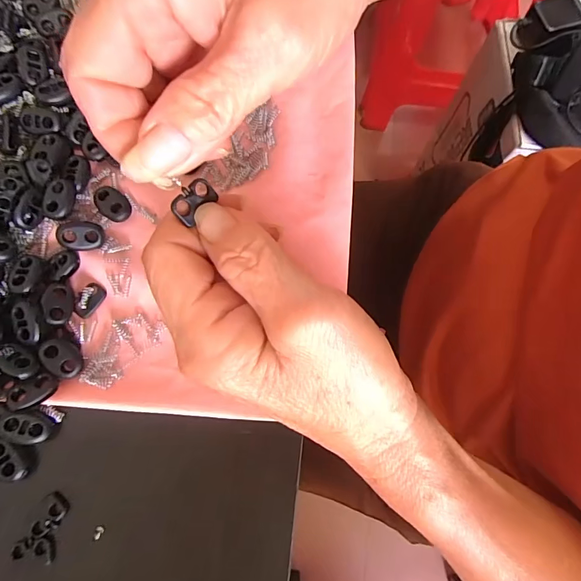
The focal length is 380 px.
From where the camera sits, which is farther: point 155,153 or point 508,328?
point 508,328

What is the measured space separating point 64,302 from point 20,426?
0.196 feet

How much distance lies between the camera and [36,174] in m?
0.199

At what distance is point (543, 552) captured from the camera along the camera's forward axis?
0.513 feet

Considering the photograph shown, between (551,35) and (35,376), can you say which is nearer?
(35,376)

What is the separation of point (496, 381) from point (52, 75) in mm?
322

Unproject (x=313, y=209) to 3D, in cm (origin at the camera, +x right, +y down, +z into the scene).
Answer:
(1.2, -4.4, 20.9)

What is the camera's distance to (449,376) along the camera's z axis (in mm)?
268

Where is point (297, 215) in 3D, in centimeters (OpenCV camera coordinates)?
(0.4, -4.1, 20.7)

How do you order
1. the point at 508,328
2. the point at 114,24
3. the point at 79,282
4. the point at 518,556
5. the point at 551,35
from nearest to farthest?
the point at 114,24, the point at 518,556, the point at 79,282, the point at 508,328, the point at 551,35

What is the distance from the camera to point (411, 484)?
0.140 m

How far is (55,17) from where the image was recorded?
0.737 feet

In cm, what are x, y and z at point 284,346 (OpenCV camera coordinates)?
(-0.2, 1.7, 11.9)

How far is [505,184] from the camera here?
31.0cm

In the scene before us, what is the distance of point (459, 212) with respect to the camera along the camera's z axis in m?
0.326

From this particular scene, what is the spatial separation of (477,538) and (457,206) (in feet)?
0.863

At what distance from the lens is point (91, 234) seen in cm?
19.8

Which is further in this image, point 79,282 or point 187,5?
point 79,282

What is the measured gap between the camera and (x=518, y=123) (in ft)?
1.806

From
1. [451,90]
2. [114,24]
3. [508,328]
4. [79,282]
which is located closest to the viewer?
[114,24]

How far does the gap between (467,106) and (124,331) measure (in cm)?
74.9

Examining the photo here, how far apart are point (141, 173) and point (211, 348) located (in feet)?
0.202

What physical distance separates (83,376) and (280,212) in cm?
12.8
